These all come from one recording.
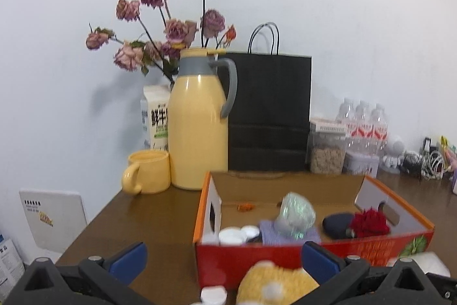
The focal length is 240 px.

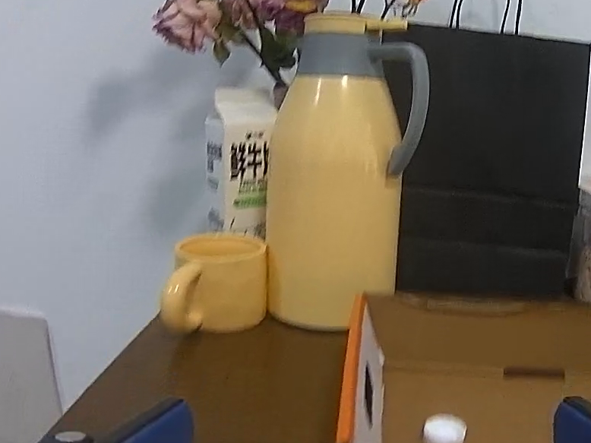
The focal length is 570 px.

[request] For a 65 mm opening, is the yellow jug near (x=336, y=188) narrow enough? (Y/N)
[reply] N.
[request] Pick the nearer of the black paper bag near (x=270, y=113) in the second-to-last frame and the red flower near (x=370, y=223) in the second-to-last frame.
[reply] The red flower.
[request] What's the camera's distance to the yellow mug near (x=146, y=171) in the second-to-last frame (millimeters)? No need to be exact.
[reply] 499 mm.
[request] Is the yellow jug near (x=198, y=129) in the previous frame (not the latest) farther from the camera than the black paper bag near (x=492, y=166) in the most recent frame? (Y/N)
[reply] N.
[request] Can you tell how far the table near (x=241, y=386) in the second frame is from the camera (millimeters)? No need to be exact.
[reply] 452 mm.
